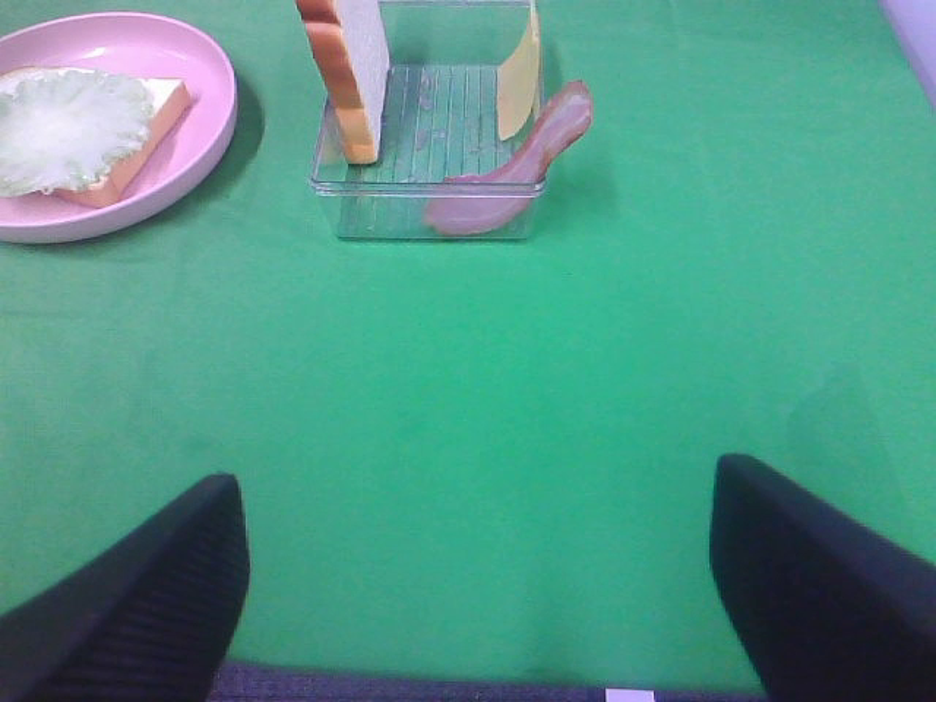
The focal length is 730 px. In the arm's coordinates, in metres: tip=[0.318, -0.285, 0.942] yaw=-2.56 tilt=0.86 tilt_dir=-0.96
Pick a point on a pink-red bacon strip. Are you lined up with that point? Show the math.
Pink-red bacon strip: at (566, 116)
Going straight down, the gripper lands at: (467, 643)
Gap right in the picture ≈ 0.052 m
Gap up in the picture ≈ 0.246 m
Picture right, in the arm's axes = (cos(yaw), sin(yaw)) = (cos(-2.56), sin(-2.56)) = (-0.836, -0.549)
Picture up, in the arm's axes = (-sin(yaw), cos(yaw)) = (0.549, -0.836)
Move = gap right × picture right + gap up × picture up = 0.052 × (-0.836, -0.549) + 0.246 × (0.549, -0.836) = (0.092, -0.234) m
Goal = tip + move = (0.318, -0.285) + (0.092, -0.234) = (0.410, -0.519) m
Distance to move = √(0.092² + (-0.234)²) = 0.251 m
Lined up (within 0.02 m)? 0.251 ≥ 0.02, so no
